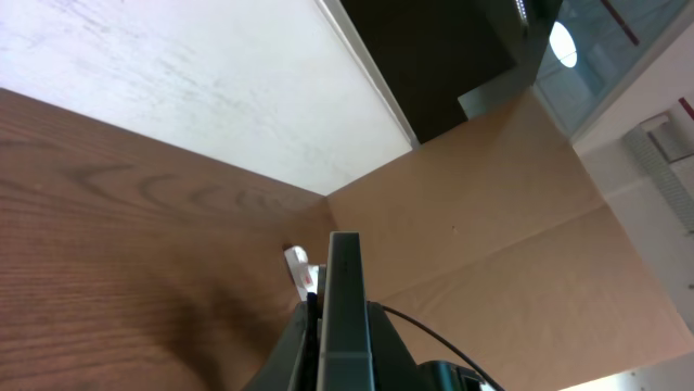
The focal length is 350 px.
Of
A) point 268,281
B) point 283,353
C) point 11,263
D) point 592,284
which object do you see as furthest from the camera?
point 592,284

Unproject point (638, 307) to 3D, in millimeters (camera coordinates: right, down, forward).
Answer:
(754, 291, 910)

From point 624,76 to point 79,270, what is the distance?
2.218 metres

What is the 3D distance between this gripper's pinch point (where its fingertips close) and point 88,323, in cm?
41.2

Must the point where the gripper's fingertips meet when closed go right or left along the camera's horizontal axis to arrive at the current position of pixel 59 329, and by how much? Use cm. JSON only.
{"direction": "left", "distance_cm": 29.2}

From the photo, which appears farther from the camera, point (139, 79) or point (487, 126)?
point (487, 126)

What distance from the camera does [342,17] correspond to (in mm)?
557

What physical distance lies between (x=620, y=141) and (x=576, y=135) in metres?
1.059

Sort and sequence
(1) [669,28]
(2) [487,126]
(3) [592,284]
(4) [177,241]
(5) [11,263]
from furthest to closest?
(1) [669,28] → (2) [487,126] → (3) [592,284] → (4) [177,241] → (5) [11,263]

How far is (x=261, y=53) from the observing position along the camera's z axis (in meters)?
0.531

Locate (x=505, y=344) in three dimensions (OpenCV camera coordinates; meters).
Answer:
(0.456, 0.433, 1.019)

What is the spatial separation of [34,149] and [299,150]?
1.735 ft

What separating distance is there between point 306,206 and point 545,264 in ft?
2.377

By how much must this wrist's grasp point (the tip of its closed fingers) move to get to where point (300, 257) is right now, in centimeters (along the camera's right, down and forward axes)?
(-11.4, 11.2, 73.7)

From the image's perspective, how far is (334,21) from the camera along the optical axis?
0.542 metres

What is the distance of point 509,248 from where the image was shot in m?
1.052

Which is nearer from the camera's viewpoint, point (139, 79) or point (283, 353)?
point (283, 353)

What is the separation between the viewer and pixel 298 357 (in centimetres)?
6.5

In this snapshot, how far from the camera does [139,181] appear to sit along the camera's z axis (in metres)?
0.534

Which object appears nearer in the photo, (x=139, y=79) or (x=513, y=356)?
(x=139, y=79)

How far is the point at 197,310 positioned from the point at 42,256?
0.211 m

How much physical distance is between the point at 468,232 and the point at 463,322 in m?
0.273

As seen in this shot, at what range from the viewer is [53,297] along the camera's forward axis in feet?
1.177

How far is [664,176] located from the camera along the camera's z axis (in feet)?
9.493

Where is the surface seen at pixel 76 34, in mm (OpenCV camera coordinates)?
(-306, -181, 390)

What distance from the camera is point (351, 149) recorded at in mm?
995

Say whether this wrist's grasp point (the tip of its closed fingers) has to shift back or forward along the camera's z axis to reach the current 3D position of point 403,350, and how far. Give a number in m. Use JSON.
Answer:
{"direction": "back", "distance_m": 0.027}
